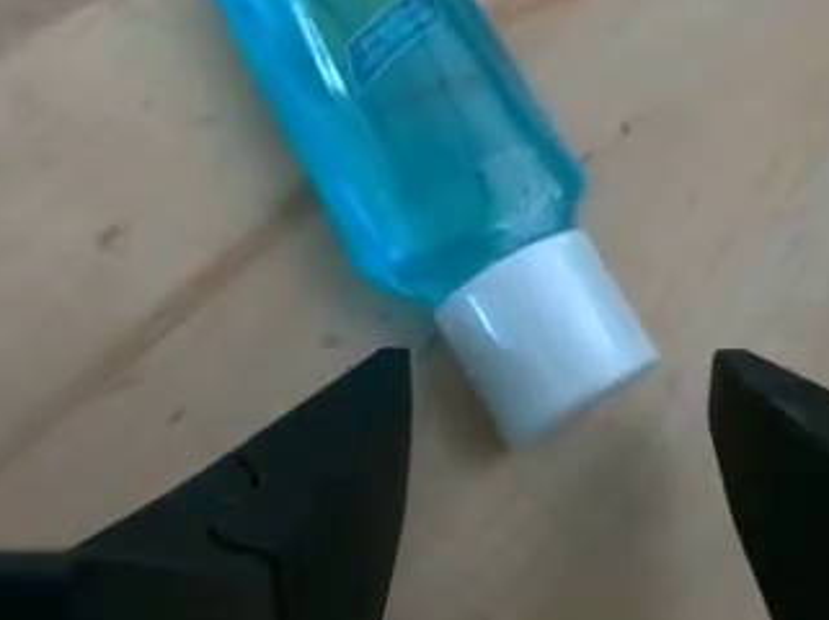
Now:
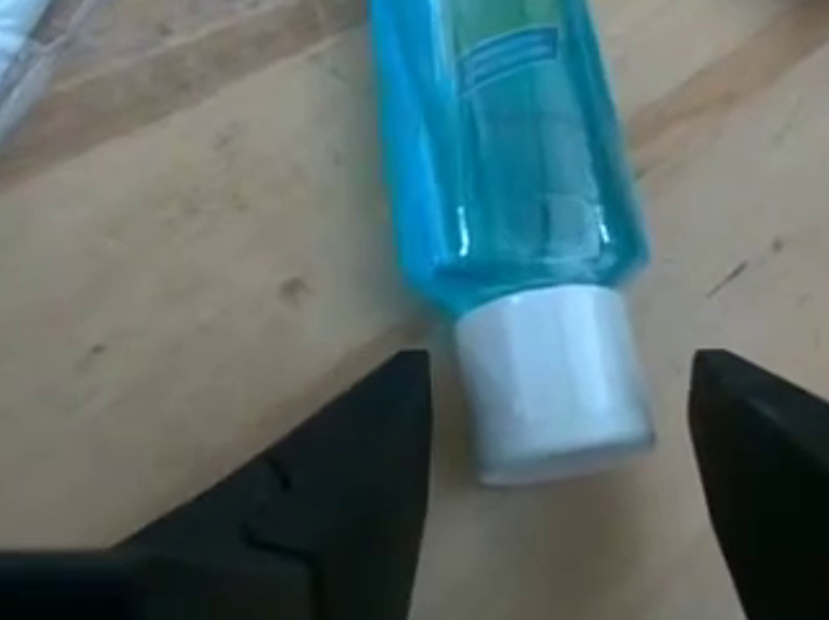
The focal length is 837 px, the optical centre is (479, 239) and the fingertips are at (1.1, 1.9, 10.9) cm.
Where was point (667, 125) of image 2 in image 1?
[502, 23]
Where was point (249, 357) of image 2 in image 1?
[70, 310]
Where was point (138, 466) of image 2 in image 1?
out of view
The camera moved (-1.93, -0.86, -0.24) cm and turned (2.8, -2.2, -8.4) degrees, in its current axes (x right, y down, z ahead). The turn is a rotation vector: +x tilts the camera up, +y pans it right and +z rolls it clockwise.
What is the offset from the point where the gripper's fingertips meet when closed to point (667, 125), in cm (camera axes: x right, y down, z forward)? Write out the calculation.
In image 1: (502, 23)
Lens distortion: small
With the camera's turn undone = (502, 23) rotated by (-2.8, 2.2, 8.4) degrees = (562, 73)
Parallax in x = 562 - 667 = -105 px
Pixels from centre = 562 - 479 = 83 px
Depth = (focal length * move right - pixels from centre * move ahead) / parallax = (837 * (-1.93) - 83 * (-0.24)) / (-105) = (-1615.41 - (-19.92)) / (-105) = -1595.49 / (-105) = 15.2 cm
Right of the camera = (x - centre x) * depth / focal length = (667 - 479) * 15.2 / 837 = 3.4 cm
Down from the camera = (y - centre y) * depth / focal length = (125 - 239) * 15.2 / 837 = -2.1 cm
Offset = (right, down, depth) - fingertips = (3.4, -2.1, 15.2) - (1.1, 1.9, 10.9) = (2.3, -4.0, 4.3) cm
Between the fingers? no
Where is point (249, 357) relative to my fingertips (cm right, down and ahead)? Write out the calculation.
In image 1: (70, 310)
Lens distortion: small
With the camera's turn undone = (70, 310) rotated by (-2.8, 2.2, 8.4) degrees = (99, 292)
Parallax in x = 99 - 249 = -150 px
Pixels from centre = 99 - 479 = -380 px
Depth = (focal length * move right - pixels from centre * move ahead) / parallax = (837 * (-1.93) - (-380) * (-0.24)) / (-150) = (-1615.41 - 91.2) / (-150) = -1706.61 / (-150) = 11.4 cm
Right of the camera = (x - centre x) * depth / focal length = (249 - 479) * 11.4 / 837 = -3.1 cm
Down from the camera = (y - centre y) * depth / focal length = (357 - 239) * 11.4 / 837 = 1.6 cm
Offset = (right, down, depth) - fingertips = (-3.1, 1.6, 11.4) - (1.1, 1.9, 10.9) = (-4.2, -0.3, 0.5) cm
Between the fingers? maybe
